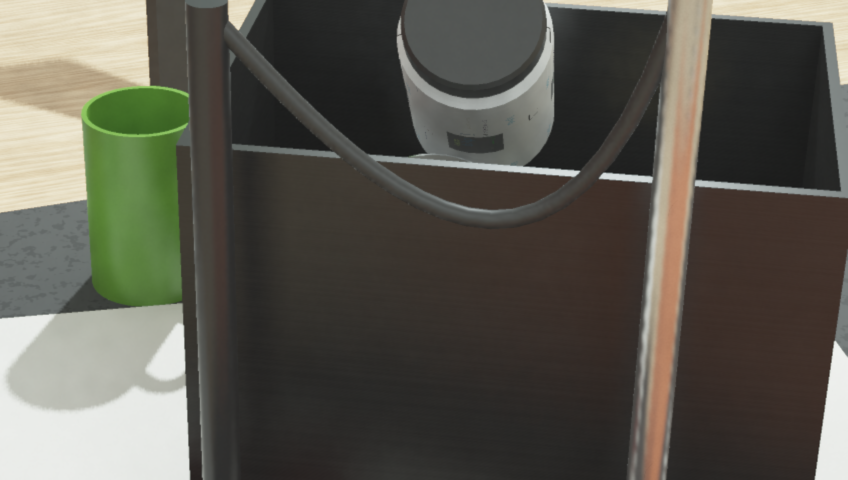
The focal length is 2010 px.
[request] Estimate the depth separation of the mug seen at (134, 193) relative to the jar seen at (479, 77).
[reply] About 9.4 in.
[request] What distance separates the spot at (137, 264) from the camera?
[reply] About 47.0 in.
[request] So how far is the mug seen at (134, 193) from the jar seen at (479, 77)?
[reply] About 12.3 in.
[request] How far is the spot at (555, 266) from me, looking through this camera?
[reply] About 35.6 in.
[request] Tell me how far it is between the spot at (137, 264) and the spot at (803, 298).
[reply] About 17.7 in.
[request] I want to know how far the spot at (275, 321) is from the camera.
[reply] About 36.9 in.
